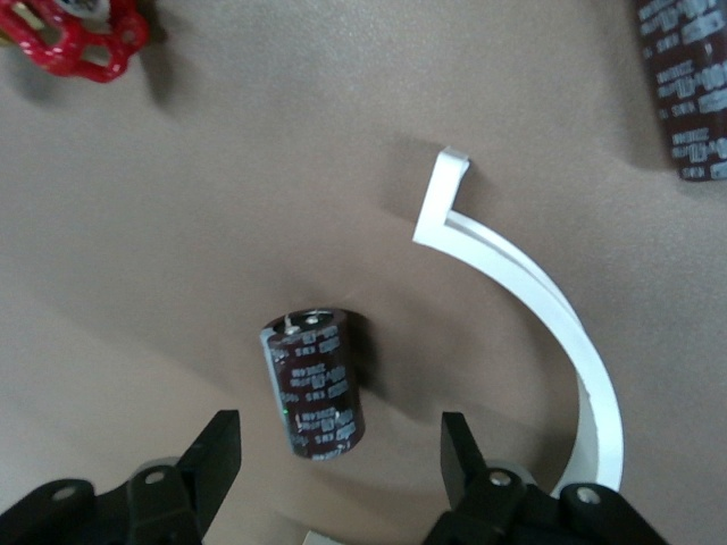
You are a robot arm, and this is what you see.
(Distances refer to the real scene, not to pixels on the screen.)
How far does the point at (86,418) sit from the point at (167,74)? approx 16.8 cm
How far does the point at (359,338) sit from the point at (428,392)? approx 3.3 cm
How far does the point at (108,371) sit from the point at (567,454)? approx 19.9 cm
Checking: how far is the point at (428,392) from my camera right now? Around 16.7 cm.
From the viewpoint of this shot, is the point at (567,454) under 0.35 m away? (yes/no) yes
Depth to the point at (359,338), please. About 16.8 cm from the camera.
